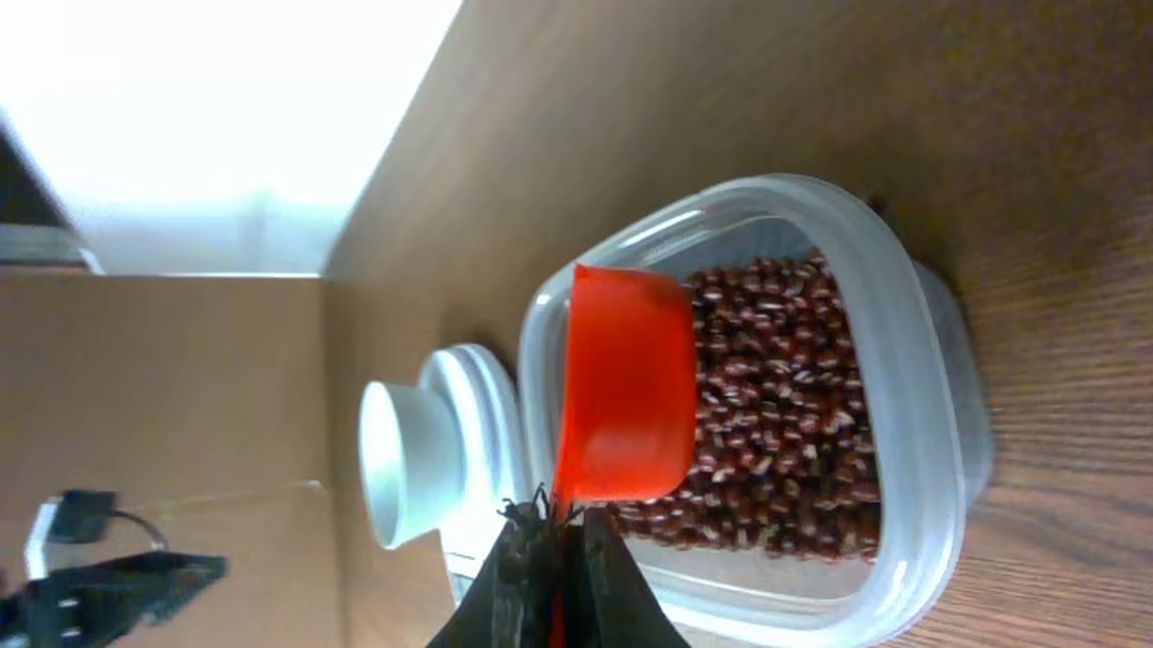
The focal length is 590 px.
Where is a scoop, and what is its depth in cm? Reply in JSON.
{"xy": [631, 375], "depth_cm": 12.2}
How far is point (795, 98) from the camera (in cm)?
21.7
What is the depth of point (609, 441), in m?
0.12
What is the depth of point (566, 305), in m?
0.23
